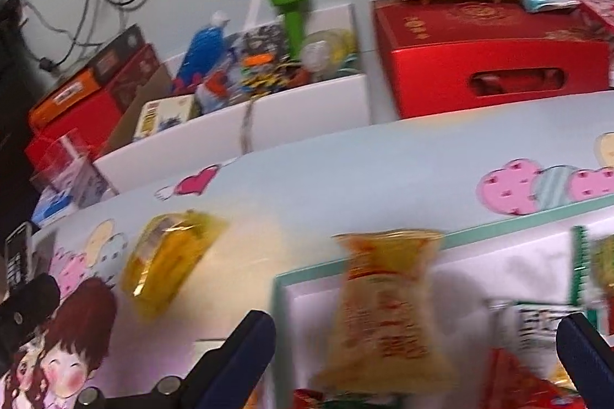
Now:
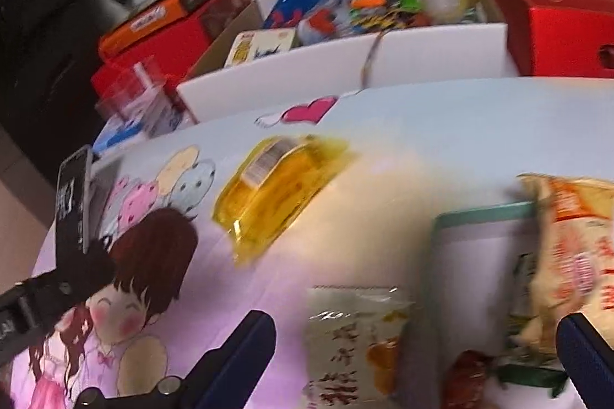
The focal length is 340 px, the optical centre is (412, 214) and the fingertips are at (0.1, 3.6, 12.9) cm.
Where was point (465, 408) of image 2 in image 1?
out of view
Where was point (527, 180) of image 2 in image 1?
[339, 240]
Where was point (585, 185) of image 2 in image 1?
[387, 240]
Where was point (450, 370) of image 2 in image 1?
[291, 404]
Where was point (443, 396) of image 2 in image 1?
out of view
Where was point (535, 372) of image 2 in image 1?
[359, 406]
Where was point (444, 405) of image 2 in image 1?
out of view
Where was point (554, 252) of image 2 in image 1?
[345, 308]
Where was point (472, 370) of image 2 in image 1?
[304, 405]
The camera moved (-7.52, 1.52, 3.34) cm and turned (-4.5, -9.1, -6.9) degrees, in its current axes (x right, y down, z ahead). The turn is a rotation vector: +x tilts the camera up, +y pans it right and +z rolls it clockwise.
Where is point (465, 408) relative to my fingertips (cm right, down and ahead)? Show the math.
In image 1: out of view, so can't triangulate
Depth by eye ≈ 14.1 cm
Right of the camera ≈ 2.5 cm
Down from the camera ≈ 9.2 cm
From the fingertips = (right, down, depth) - fingertips = (2.5, 9.2, 14.1) - (0.1, 3.6, 12.9) = (2.4, 5.6, 1.2) cm
Between the fingers? no
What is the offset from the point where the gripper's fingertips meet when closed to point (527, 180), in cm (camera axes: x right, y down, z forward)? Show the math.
In image 1: (339, 240)
Lens distortion: small
With the camera's turn undone = (339, 240) rotated by (4.5, 9.1, 6.9) degrees = (393, 207)
Disparity in x = 393 - 527 = -134 px
Pixels from centre = 393 - 412 = -19 px
Depth = (focal length * move right - pixels from centre * move ahead) / disparity = (340 * (-7.52) - (-19) * 3.34) / (-134) = (-2556.8 - (-63.46)) / (-134) = -2493.34 / (-134) = 18.6 cm
Right of the camera ≈ 6.6 cm
Down from the camera ≈ -2.0 cm
From the fingertips = (right, down, depth) - fingertips = (6.6, -2.0, 18.6) - (0.1, 3.6, 12.9) = (6.5, -5.6, 5.7) cm
Between the fingers? no
